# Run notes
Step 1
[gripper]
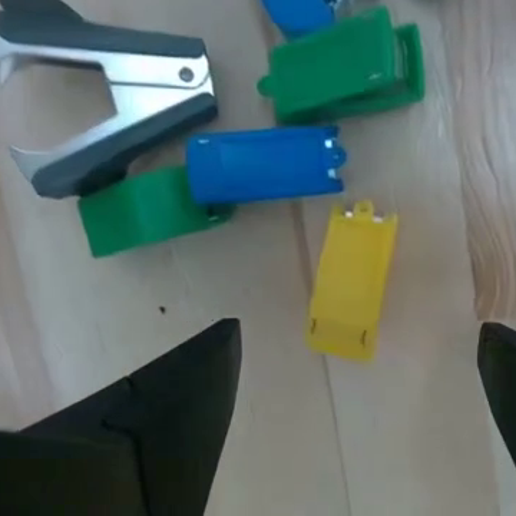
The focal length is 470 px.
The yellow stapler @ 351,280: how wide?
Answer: 0.7 inches
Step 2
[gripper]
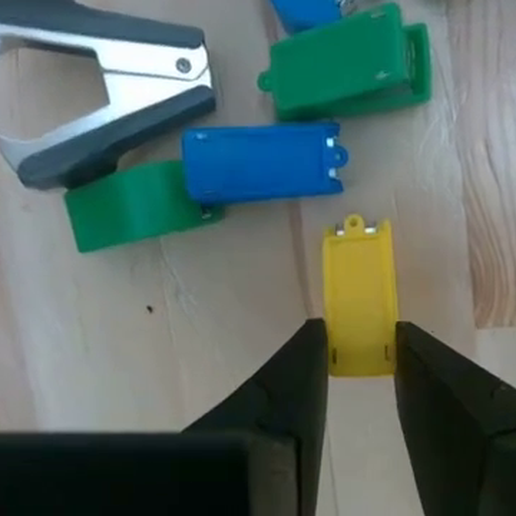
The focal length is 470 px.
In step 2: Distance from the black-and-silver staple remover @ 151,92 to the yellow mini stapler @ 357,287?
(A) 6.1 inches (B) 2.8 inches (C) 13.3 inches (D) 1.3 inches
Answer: (B) 2.8 inches
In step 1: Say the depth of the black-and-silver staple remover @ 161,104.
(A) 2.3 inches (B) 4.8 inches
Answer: (B) 4.8 inches
